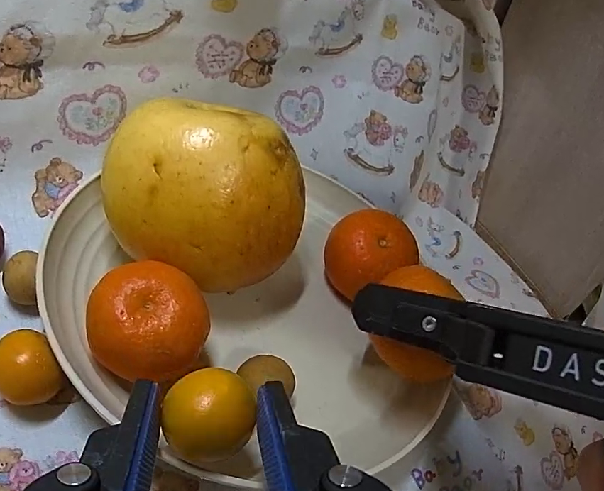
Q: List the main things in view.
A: Fruit, a plate, patterned cloth, gripper parts
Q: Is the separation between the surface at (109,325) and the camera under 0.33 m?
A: yes
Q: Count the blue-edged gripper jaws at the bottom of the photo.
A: There are two blue-edged gripper jaws.
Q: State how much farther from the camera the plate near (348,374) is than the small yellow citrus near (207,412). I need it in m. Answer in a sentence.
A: The gap is 0.087 m.
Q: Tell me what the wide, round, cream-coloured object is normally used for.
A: It is normally used for holding or serving food.
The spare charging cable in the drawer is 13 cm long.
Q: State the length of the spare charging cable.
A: The spare charging cable is 13 cm long.
